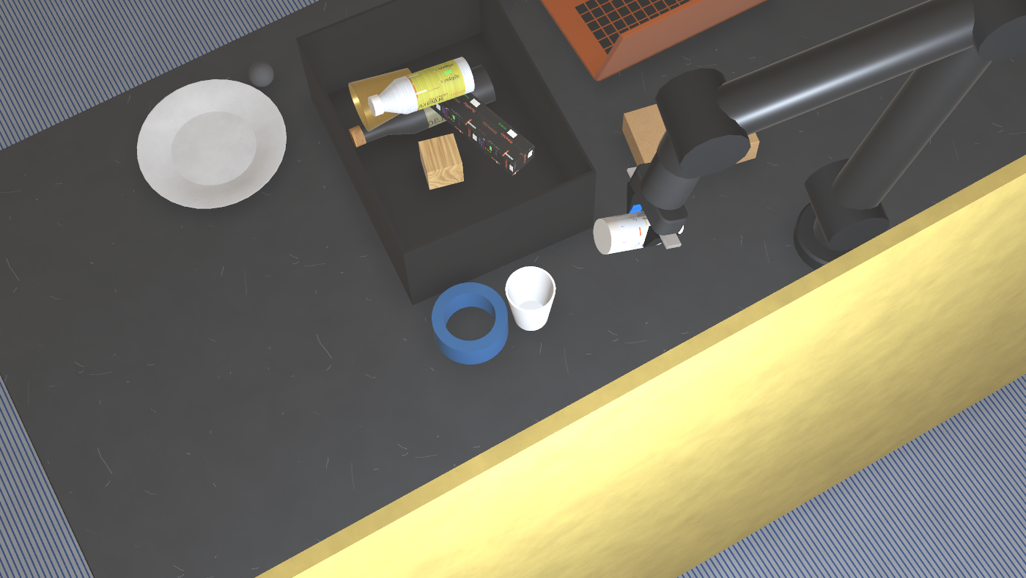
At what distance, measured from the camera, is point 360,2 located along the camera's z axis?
2512mm

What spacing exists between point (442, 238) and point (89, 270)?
571 mm

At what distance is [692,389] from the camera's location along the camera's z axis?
6.004ft

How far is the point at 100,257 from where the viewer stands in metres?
2.321

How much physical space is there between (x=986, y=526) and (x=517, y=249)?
112.7 centimetres

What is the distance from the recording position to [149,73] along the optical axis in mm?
3260

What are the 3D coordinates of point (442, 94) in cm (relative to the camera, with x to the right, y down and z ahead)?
(-10.5, -28.7, 226.8)

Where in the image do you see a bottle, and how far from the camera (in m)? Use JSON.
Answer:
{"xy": [424, 88], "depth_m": 2.253}

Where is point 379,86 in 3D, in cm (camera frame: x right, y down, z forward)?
(-19.9, -30.3, 229.2)

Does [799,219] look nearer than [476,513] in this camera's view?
No

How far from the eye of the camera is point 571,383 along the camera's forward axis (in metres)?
2.220

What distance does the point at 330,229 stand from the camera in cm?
233.4

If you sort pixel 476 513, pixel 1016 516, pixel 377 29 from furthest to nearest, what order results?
pixel 1016 516 > pixel 377 29 > pixel 476 513

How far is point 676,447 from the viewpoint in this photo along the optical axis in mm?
2018

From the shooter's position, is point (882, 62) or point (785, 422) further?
point (785, 422)

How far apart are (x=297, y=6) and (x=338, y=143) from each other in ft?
3.611

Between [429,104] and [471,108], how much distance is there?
7.1 cm

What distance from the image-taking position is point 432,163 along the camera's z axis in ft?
7.590
